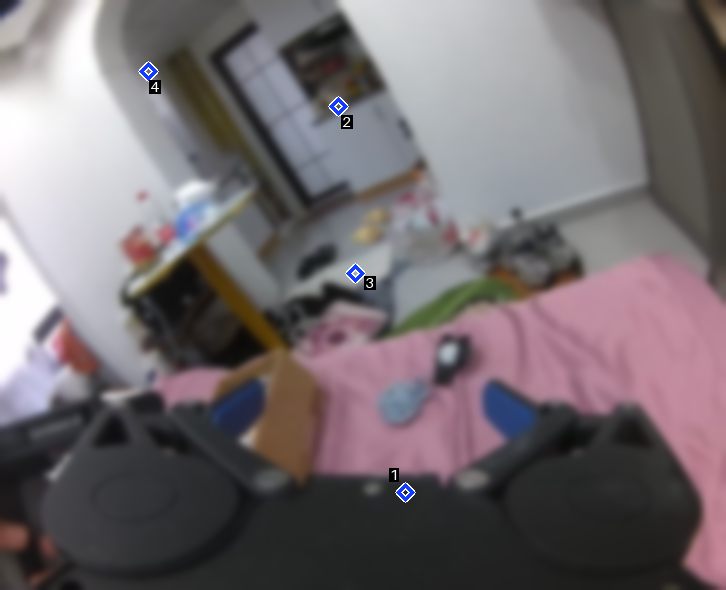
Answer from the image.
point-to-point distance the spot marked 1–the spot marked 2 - 258 cm.
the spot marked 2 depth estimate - 218 cm.
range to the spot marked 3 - 174 cm.
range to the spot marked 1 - 5 cm.
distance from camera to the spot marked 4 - 205 cm.
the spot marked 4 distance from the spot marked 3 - 279 cm.
